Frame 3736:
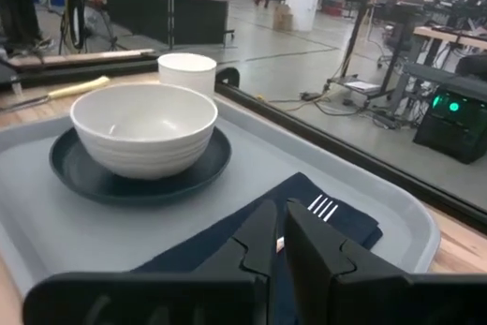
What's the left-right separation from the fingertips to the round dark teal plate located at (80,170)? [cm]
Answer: 18.9 cm to the left
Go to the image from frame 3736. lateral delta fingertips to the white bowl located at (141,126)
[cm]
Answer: 14.6 cm to the left
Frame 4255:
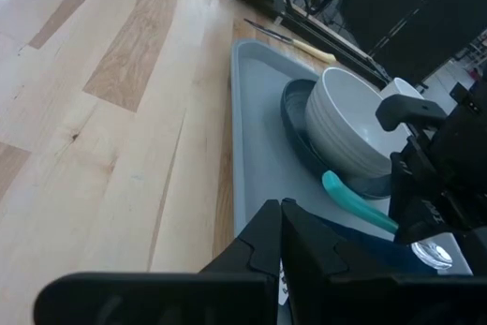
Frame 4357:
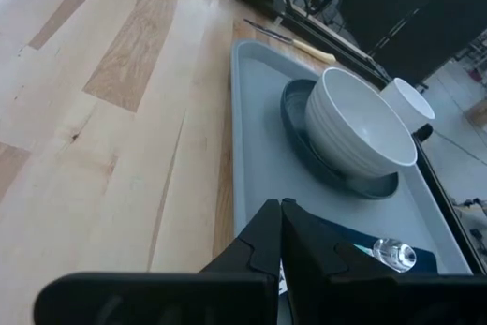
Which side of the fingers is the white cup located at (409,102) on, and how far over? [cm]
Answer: 22.6 cm to the right
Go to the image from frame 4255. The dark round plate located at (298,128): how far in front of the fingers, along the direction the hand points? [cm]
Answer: Around 26.7 cm
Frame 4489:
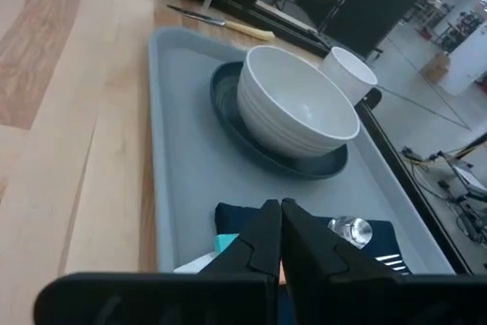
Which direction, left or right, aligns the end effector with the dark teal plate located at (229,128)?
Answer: Left
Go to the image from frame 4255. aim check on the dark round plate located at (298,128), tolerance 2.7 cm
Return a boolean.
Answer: False
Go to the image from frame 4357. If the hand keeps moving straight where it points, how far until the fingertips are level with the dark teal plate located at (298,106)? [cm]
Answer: Around 30.0 cm
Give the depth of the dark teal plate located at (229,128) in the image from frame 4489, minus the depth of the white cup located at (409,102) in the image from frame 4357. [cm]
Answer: -13.5 cm
